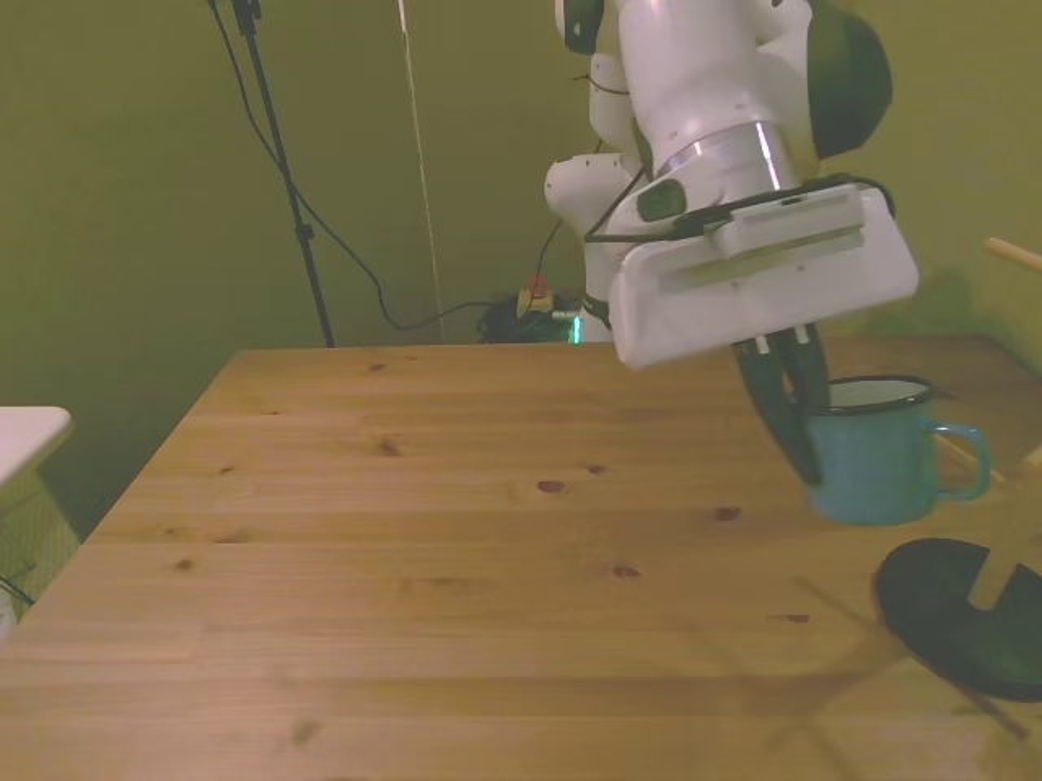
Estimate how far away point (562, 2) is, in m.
0.767
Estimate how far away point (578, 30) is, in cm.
77.5
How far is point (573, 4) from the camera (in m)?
0.755
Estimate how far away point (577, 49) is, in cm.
80.4
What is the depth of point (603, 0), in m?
0.748
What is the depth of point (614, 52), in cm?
81.0
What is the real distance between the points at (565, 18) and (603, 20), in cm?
4.5
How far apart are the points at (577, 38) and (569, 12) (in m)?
0.031
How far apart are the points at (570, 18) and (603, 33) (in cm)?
4.4
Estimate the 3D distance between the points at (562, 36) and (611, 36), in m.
0.061
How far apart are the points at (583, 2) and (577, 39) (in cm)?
4.5
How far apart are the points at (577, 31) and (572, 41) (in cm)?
1.5
